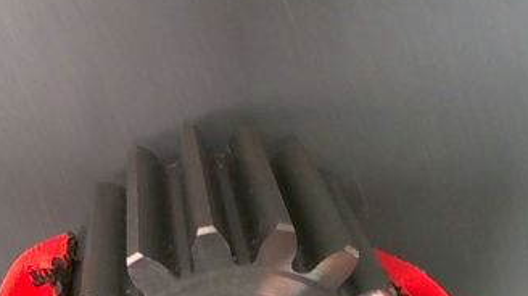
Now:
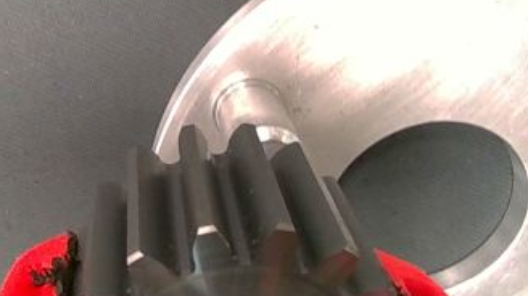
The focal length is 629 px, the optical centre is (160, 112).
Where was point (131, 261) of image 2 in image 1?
on the gripper
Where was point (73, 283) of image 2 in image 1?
on the gripper
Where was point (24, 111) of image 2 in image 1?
[427, 227]
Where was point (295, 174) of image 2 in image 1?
on the gripper
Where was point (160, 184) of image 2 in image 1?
on the gripper
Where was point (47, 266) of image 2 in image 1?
on the gripper
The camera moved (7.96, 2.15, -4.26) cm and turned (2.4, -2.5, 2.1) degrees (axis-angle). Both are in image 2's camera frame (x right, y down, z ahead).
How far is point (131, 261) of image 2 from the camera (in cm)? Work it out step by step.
In image 1: it moves with the camera, so can't triangulate
Estimated depth: about 7.1 cm
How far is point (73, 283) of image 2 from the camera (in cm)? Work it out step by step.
In image 1: it moves with the camera, so can't triangulate
Estimated depth: about 8.2 cm
